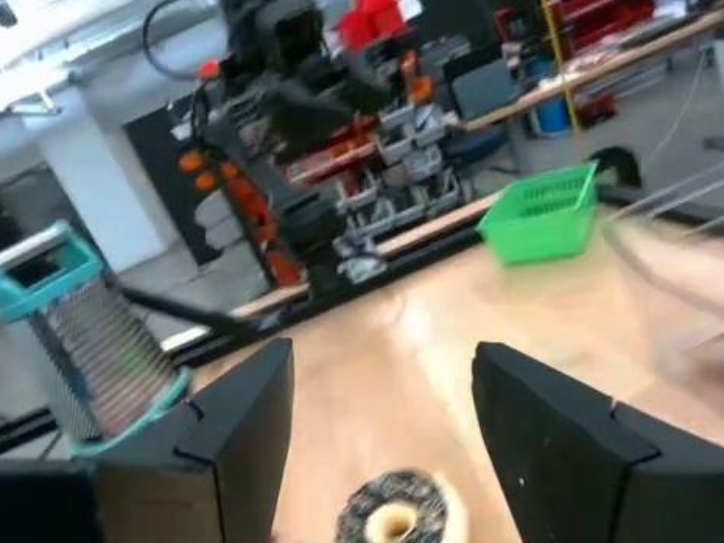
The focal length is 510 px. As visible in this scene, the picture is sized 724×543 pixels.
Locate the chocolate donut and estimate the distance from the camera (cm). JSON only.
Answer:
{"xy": [388, 511], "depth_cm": 30.6}

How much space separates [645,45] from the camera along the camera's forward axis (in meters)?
2.102

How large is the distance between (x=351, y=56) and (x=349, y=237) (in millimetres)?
334

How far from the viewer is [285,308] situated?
2.350ft

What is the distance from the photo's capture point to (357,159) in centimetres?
218.8

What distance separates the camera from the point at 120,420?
550mm

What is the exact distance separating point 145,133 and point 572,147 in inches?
135.08

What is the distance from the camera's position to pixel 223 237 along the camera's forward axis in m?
2.696

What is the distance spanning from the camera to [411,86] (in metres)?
2.154

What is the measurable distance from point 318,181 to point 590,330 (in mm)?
1873

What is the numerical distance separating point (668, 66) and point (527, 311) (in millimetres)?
4801

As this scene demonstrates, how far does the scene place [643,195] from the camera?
0.592 m

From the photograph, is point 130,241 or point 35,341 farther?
point 130,241

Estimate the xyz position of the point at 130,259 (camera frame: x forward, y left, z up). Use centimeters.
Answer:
(475.2, 225.8, 12.2)

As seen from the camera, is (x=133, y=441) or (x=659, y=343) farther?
(x=659, y=343)

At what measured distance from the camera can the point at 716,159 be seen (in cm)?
257.8

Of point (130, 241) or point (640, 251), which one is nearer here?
point (640, 251)

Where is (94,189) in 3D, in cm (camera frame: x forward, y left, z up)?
(454.0, 250.6, 77.2)
